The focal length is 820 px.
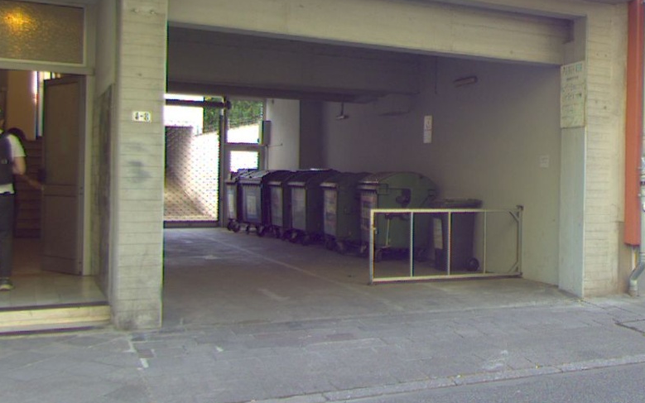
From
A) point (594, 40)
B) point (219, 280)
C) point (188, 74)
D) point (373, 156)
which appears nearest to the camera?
point (594, 40)

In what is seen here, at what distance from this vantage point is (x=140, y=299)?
807cm

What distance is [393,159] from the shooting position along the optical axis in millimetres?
15478

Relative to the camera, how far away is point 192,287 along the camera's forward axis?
9898 mm

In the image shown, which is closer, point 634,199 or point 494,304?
point 494,304

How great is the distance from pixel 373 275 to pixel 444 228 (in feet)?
3.74

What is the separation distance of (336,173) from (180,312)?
7.74 metres

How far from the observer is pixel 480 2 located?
31.5ft

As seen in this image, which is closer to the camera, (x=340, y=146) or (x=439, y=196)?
(x=439, y=196)

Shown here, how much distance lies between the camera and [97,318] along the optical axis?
8.19m

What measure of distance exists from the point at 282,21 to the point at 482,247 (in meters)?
5.02

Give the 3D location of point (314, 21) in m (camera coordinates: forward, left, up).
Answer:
(9.02, 0.07, 1.89)

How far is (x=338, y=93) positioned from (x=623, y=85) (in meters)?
7.80

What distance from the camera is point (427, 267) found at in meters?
11.8

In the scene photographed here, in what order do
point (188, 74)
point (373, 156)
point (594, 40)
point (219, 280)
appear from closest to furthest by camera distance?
point (594, 40), point (219, 280), point (188, 74), point (373, 156)

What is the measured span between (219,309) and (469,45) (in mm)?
4079

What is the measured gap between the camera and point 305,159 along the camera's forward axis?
19731 millimetres

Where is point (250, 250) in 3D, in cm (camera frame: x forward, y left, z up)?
(1425, 114, -78)

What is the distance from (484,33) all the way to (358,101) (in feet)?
24.8

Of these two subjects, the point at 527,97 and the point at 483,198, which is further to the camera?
the point at 483,198

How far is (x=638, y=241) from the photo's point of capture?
953 cm

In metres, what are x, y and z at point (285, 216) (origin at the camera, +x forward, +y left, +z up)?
(17.72, 0.72, -0.29)

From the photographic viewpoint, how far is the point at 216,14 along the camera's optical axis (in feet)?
28.6
